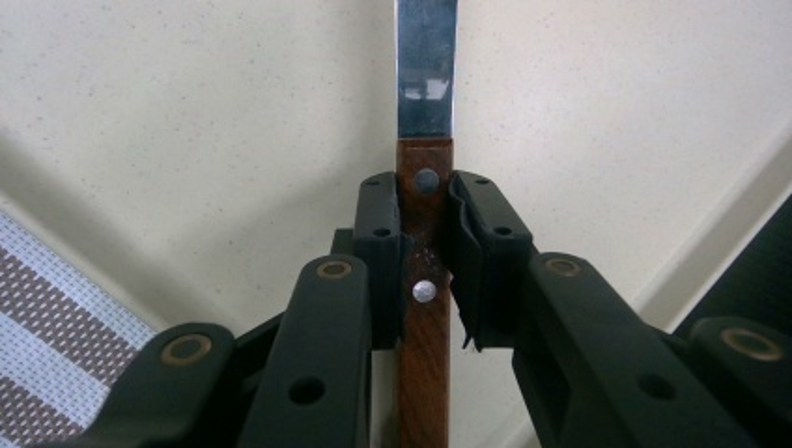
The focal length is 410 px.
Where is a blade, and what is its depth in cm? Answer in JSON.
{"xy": [432, 118], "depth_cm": 9.3}
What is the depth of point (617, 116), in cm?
13.9
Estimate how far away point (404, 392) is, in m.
0.101
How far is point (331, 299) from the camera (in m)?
0.065
